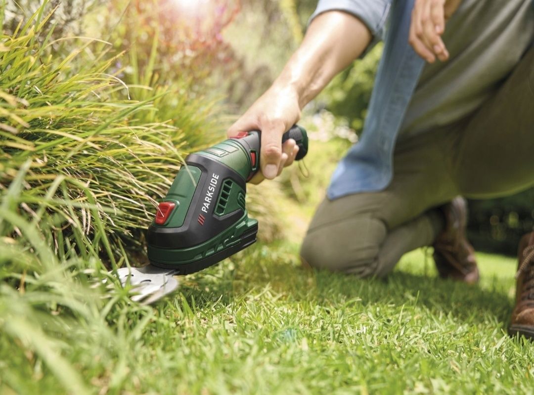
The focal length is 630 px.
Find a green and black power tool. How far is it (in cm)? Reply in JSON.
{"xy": [204, 211], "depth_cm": 78.5}
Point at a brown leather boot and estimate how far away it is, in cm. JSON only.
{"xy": [455, 245], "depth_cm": 130.4}
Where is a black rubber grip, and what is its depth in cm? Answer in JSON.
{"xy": [298, 139], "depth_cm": 93.0}
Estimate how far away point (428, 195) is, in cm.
122.2
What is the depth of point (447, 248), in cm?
131.7
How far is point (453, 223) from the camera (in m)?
1.286
